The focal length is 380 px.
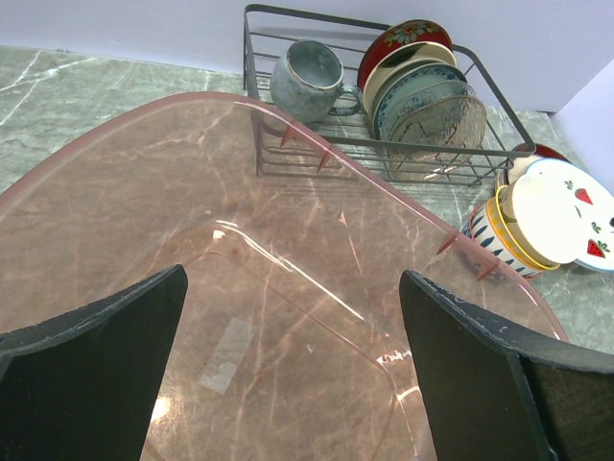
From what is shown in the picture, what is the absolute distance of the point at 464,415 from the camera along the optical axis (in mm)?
88

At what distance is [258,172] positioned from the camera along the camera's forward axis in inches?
15.59

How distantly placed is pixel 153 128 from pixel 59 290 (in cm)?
16.8

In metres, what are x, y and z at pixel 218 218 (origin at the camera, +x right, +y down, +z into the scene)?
(-0.105, -0.018, 0.453)

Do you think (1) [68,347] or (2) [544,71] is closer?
(1) [68,347]

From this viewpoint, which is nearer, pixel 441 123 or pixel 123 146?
pixel 123 146

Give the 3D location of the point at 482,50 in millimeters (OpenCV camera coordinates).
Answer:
(320, -331, 674)

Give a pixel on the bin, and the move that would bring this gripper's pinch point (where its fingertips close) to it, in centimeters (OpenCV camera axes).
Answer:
(289, 221), offset (-1.3, -3.1, 27.6)

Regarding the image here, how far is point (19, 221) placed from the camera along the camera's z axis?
24.7 centimetres

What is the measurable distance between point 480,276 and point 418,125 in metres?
0.28

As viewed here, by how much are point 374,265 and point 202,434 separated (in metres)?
0.23

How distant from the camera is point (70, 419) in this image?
80 millimetres

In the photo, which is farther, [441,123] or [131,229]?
[441,123]

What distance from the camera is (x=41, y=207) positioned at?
0.855 ft

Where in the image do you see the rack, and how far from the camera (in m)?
[384, 144], 0.456 m

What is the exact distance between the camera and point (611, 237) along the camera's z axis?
23.40 inches

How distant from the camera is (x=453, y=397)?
9.5cm

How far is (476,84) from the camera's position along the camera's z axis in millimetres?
739

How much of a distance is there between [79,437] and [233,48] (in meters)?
0.59
